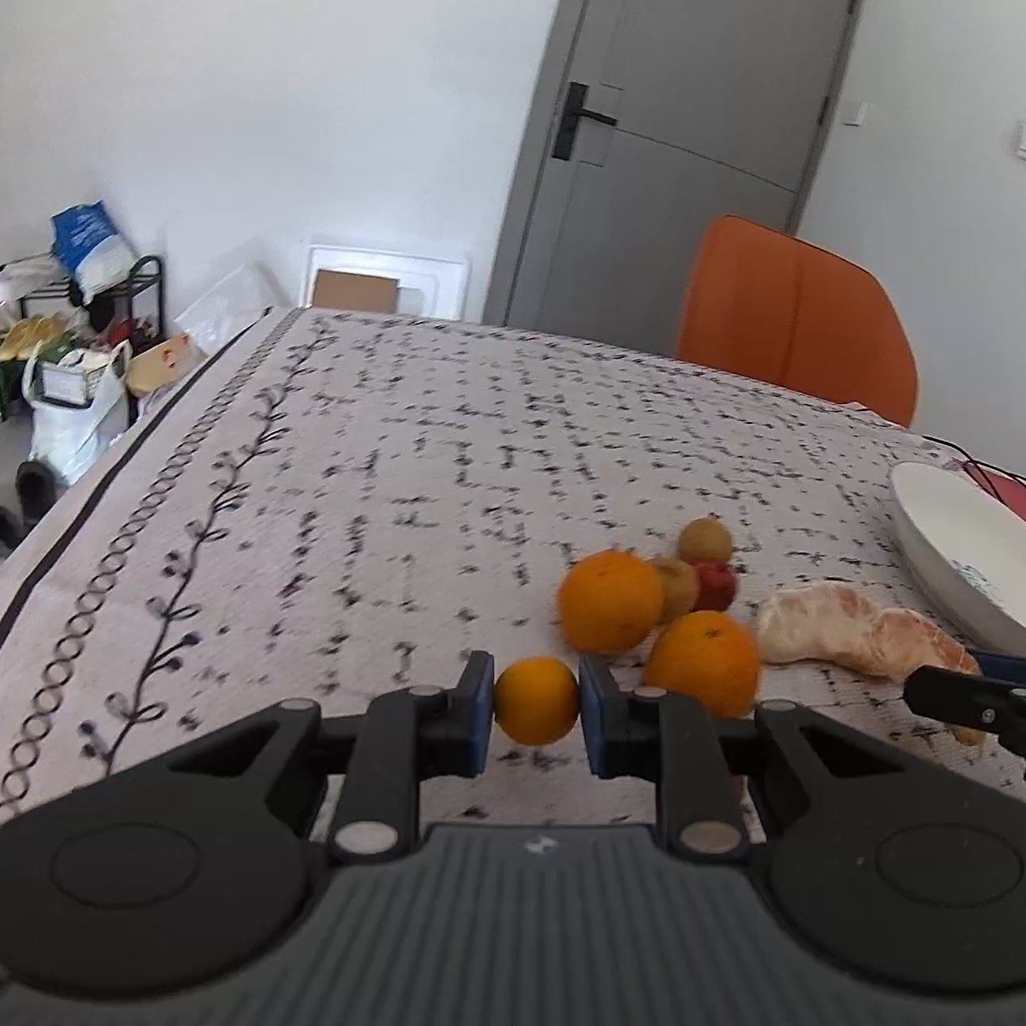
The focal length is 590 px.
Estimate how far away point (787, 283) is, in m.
0.784
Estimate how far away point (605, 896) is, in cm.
5.1
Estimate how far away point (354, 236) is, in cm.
145.5
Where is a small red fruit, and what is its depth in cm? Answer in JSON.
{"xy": [718, 582], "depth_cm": 24.2}
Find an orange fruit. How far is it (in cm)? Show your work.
Position in the image: (613, 593)
Edge pixels: (560, 617), (662, 587)
Apparent size = sqrt((662 - 560)**2 + (617 - 587)**2) = 106 px
True size ~ 3.8 cm
Distance from the camera = focal length * true size / apparent size = 590 * 3.8 / 106 = 21.2 cm
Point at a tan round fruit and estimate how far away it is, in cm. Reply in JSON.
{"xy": [705, 539], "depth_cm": 26.0}
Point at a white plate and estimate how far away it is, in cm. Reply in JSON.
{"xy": [977, 557], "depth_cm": 35.4}
